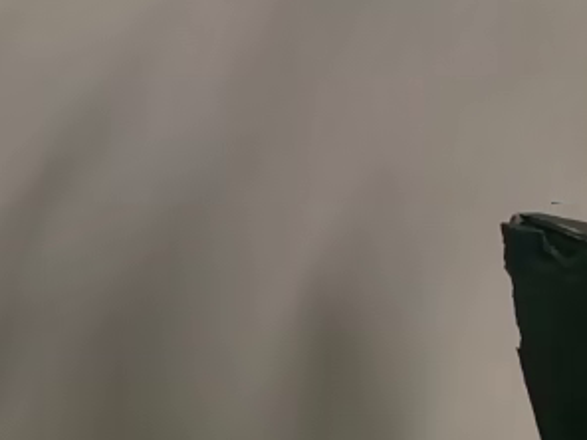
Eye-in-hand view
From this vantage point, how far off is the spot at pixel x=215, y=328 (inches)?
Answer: 6.3
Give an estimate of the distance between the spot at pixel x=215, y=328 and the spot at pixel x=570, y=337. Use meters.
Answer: 0.084
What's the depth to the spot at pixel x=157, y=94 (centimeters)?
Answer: 19.4
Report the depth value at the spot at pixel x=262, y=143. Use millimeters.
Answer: 193
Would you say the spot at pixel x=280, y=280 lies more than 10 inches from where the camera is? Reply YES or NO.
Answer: NO
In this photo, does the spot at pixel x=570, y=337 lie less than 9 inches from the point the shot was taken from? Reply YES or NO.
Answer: YES
